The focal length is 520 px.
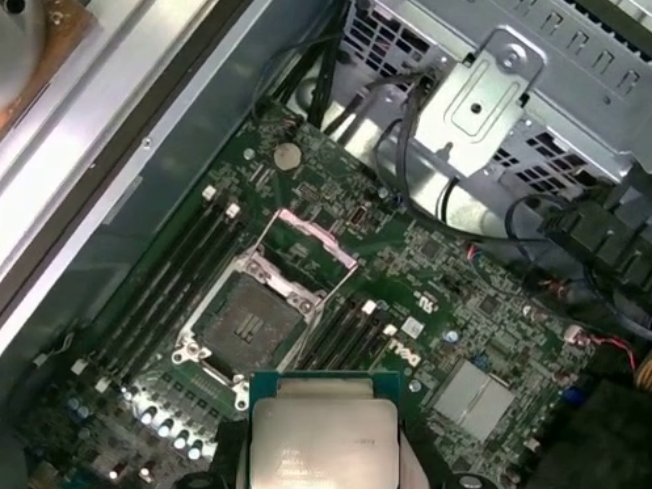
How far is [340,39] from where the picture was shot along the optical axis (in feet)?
1.239

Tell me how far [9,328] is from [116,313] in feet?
0.485

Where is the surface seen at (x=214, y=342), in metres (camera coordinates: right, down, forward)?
(-0.078, 0.069, 0.362)

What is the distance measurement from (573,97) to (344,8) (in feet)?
0.542

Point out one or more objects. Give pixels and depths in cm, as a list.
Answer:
- silver drive cage (558, 62): 30.9 cm
- CPU socket (249, 323): 36.7 cm
- chip (316, 462): 15.0 cm

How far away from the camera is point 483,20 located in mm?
306

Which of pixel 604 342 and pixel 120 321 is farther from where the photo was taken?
pixel 604 342

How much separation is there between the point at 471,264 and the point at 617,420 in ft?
0.427

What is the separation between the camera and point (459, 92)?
303 mm

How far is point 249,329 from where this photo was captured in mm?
367

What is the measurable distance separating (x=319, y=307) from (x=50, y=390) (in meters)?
0.197

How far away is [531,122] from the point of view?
1.037 ft

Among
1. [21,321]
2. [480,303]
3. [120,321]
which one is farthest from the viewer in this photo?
[480,303]

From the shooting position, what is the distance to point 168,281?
0.361m

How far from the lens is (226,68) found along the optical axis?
0.244 meters

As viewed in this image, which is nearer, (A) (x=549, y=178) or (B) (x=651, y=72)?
(B) (x=651, y=72)

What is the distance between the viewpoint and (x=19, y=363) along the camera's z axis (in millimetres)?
283

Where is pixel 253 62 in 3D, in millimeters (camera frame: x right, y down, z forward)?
(-42, -106, 299)
